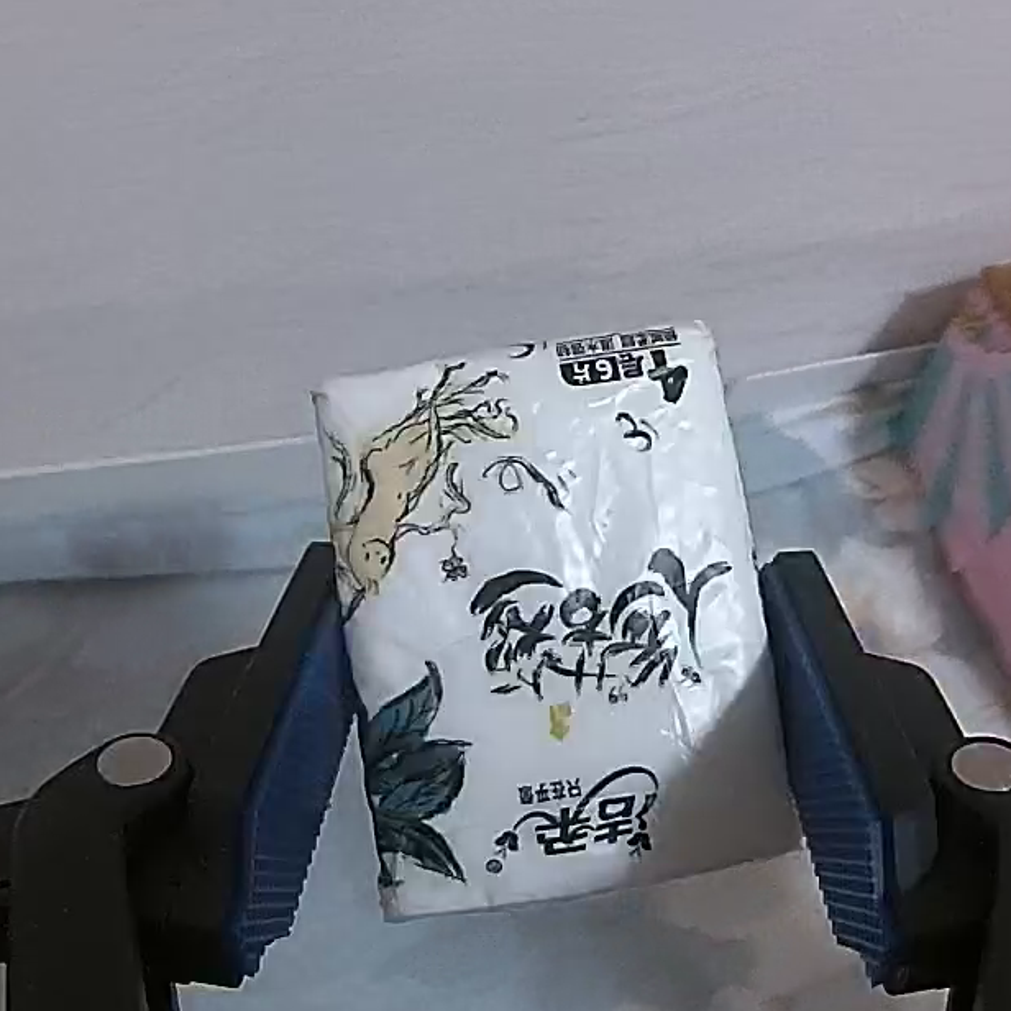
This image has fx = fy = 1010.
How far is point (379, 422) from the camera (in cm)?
11.5
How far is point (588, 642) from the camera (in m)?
0.11
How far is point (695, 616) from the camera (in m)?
0.11
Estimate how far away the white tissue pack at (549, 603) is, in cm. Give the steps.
Actual size: about 6.4 cm
Edges: (513, 346), (590, 893)
Size in the image = sqrt((590 - 513)^2 + (893 - 346)^2) = 552 px
Depth = focal length * actual size / size in the image = 1010 * 6.4 / 552 = 11.7 cm
